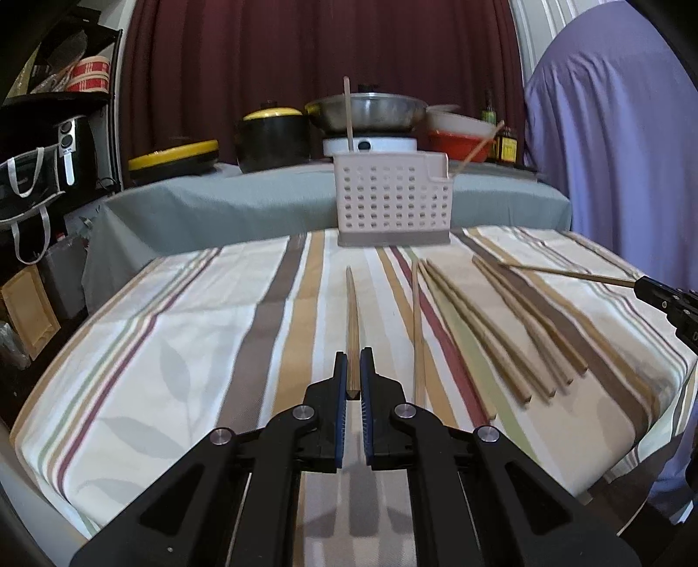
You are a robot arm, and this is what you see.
Guess how far the surface at x=190, y=190 is from the lens. No need to be exact.
Answer: Approximately 502 mm
Estimate the distance between the camera and the surface at x=248, y=399. No need to be exact.
Answer: Approximately 164 mm
Guess how far the surface at x=391, y=271 is from the lens. No need to be exact.
Answer: Approximately 328 mm
